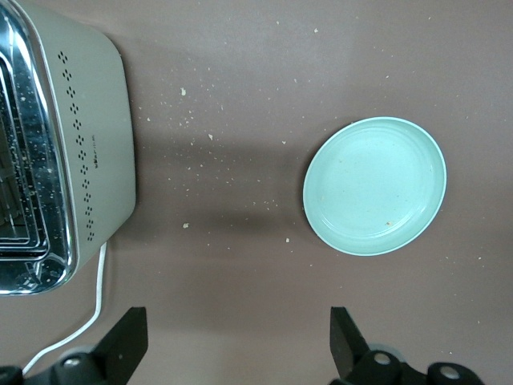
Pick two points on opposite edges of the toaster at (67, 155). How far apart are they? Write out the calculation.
Real size ≈ 23.6 cm
Edges: (67, 18), (67, 281)
Apparent size = 281 - 18 = 263 px
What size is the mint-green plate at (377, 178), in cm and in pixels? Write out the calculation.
Real size ≈ 19.8 cm
Edges: (322, 238), (427, 133)
Apparent size = sqrt((427 - 322)^2 + (238 - 133)^2) = 148 px
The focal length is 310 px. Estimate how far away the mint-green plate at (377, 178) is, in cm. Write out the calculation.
Distance = focal length * real size / apparent size = 310 * 19.8 / 148 = 41.5 cm
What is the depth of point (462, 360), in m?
0.561
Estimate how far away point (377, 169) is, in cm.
43.4
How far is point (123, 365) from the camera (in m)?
0.124
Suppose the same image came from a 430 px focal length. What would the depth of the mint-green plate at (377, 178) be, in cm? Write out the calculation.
Distance = focal length * real size / apparent size = 430 * 19.8 / 148 = 57.5 cm
